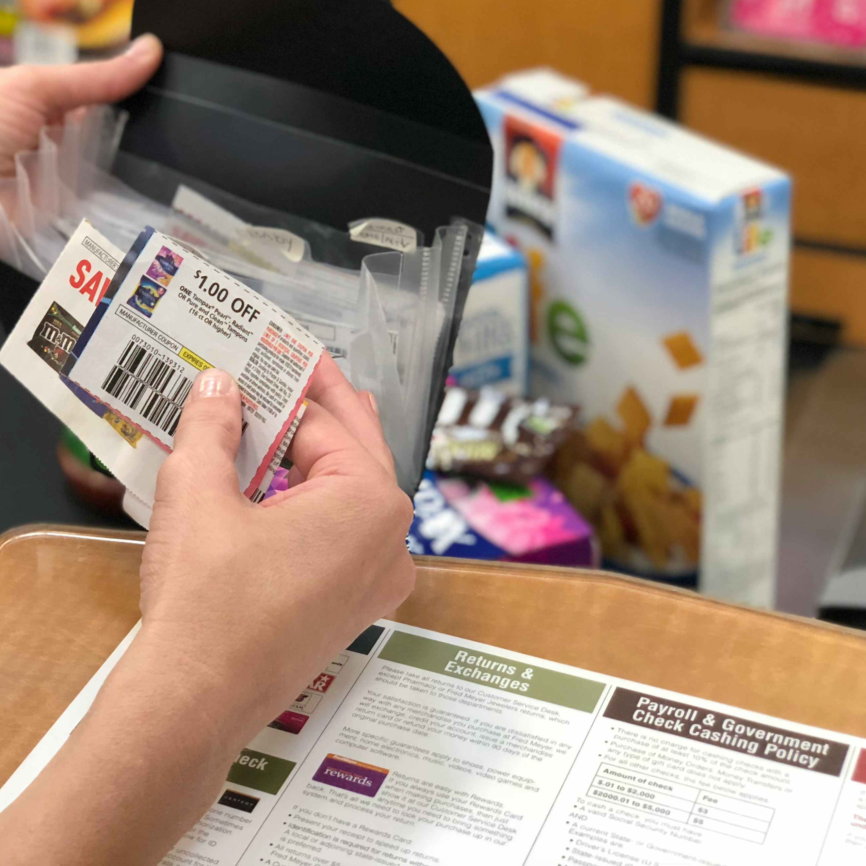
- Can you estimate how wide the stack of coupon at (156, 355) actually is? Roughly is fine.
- Roughly 9 cm
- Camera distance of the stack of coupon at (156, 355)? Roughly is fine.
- Roughly 61 cm
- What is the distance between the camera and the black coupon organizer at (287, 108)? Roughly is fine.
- Roughly 73 cm
